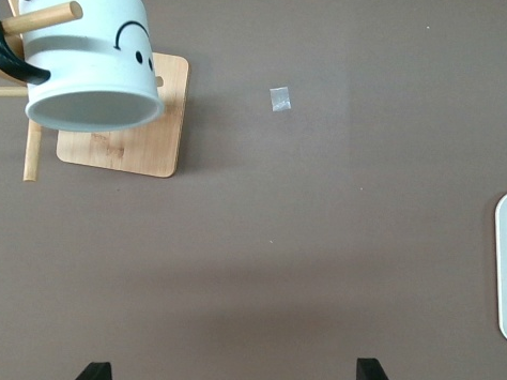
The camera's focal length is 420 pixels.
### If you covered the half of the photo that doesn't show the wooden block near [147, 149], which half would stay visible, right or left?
left

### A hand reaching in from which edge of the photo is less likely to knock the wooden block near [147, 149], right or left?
right

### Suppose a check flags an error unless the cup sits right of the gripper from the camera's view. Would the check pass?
no

